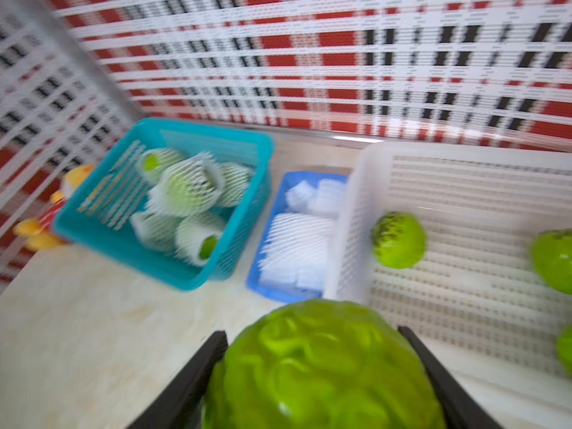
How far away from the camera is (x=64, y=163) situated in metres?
0.66

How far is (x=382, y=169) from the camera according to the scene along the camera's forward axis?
356 mm

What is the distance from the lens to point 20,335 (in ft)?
1.63

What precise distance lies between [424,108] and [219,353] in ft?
1.66

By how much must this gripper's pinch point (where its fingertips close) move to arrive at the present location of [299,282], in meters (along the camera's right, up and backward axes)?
(0.012, -0.042, -0.252)

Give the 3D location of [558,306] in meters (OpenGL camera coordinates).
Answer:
(0.337, -0.107, -0.270)

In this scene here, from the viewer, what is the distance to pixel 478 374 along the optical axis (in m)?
0.27

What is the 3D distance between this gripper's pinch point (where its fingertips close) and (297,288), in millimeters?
258

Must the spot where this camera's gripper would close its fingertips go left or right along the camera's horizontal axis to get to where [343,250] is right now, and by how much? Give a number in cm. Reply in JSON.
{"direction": "right", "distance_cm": 6.1}

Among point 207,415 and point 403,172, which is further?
point 403,172

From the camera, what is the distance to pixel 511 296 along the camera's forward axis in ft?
0.95

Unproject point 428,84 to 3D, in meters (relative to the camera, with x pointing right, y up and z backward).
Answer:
(0.247, 0.210, -0.393)

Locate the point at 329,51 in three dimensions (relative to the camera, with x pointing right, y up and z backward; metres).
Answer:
(0.078, 0.268, -0.414)

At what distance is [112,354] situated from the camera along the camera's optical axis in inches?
16.67

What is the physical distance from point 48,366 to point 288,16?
2.233ft

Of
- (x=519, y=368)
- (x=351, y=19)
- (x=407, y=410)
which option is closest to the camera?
(x=407, y=410)

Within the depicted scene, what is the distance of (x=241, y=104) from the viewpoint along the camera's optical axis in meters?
0.61

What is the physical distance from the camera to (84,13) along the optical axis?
54.5cm

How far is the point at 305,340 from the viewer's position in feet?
0.21

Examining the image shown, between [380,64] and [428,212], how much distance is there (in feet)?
0.82

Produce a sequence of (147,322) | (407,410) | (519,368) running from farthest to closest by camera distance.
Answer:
(147,322)
(519,368)
(407,410)

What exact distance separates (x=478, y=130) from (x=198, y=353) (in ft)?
1.79

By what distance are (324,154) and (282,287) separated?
275mm

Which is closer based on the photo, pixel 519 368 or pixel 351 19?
pixel 519 368

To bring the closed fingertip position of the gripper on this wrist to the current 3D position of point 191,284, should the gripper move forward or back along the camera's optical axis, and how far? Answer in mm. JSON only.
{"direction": "forward", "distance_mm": 225}

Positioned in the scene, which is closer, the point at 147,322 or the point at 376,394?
the point at 376,394

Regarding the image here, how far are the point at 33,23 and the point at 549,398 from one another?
3.502 feet
